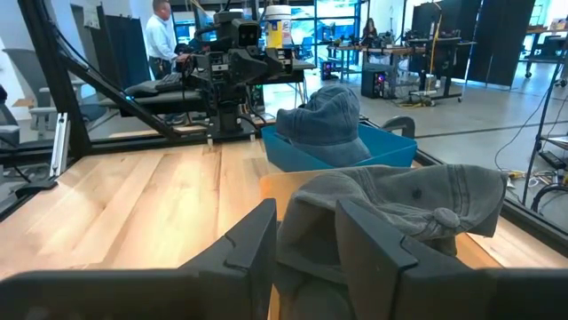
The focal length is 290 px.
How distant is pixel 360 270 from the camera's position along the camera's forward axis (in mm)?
82

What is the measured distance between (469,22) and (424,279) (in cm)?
529.8

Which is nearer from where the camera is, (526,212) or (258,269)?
(258,269)

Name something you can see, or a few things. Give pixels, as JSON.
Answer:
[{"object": "grey hat", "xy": [390, 209]}]

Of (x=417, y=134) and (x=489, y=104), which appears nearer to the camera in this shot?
(x=417, y=134)

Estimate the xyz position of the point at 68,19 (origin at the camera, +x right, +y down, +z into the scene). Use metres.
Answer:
(-2.455, -1.640, 3.260)

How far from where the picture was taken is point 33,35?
582 mm

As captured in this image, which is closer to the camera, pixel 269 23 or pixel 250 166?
pixel 250 166

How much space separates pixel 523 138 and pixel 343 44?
2.75 m

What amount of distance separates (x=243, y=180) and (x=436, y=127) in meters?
3.38

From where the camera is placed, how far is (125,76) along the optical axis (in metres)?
3.42

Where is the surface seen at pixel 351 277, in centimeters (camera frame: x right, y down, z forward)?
(2.1, 3.6, 8.9)

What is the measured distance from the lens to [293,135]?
0.49 m

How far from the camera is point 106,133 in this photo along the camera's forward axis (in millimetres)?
802

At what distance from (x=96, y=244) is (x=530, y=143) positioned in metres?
3.61

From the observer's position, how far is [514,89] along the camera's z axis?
15.914 ft

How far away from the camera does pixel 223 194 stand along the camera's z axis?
48.7 centimetres

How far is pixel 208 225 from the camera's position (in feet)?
1.33
